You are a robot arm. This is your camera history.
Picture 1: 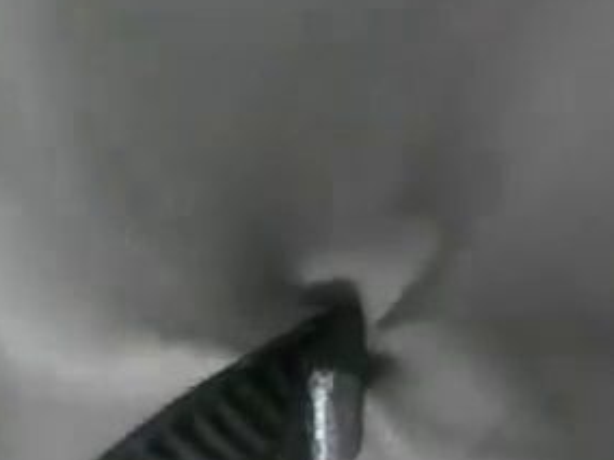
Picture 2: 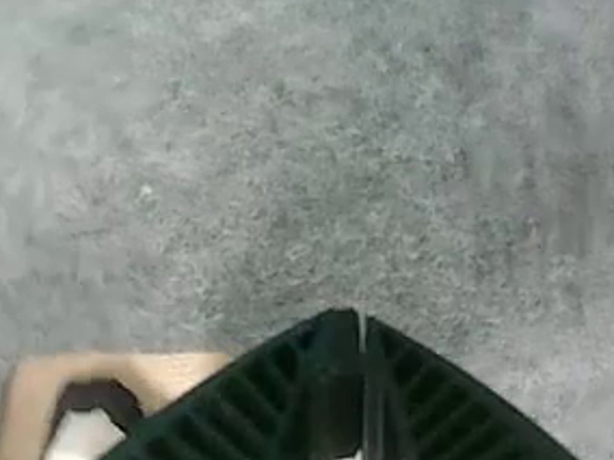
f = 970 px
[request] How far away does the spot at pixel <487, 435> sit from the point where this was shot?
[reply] 4.2 in.
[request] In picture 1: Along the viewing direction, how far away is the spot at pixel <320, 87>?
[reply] 4.4 in.
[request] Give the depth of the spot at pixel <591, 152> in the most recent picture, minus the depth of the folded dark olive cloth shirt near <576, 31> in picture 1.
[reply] 3.5 in.
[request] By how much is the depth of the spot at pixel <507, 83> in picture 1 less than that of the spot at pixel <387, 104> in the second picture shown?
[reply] 3.4 in.
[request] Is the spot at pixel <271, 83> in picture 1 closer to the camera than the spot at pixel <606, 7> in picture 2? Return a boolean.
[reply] True
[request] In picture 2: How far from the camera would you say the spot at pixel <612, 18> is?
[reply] 7.0 in.
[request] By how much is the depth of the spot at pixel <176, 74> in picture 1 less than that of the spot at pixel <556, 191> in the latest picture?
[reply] 3.3 in.
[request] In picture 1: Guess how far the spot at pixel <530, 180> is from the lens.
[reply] 4.4 in.
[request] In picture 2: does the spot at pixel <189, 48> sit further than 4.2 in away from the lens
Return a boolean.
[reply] True
